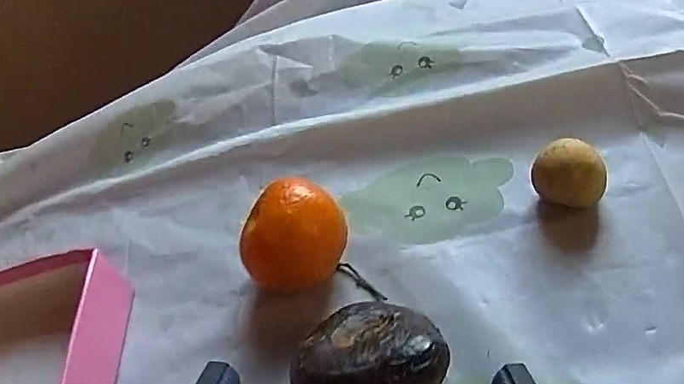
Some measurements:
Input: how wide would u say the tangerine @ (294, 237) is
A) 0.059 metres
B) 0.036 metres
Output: B
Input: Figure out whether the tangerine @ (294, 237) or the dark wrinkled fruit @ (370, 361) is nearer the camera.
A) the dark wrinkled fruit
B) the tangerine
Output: A
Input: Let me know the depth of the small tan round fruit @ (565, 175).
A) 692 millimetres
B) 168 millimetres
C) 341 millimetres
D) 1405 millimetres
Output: B
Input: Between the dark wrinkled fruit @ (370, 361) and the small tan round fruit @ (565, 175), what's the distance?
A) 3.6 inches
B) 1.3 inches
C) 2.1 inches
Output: A
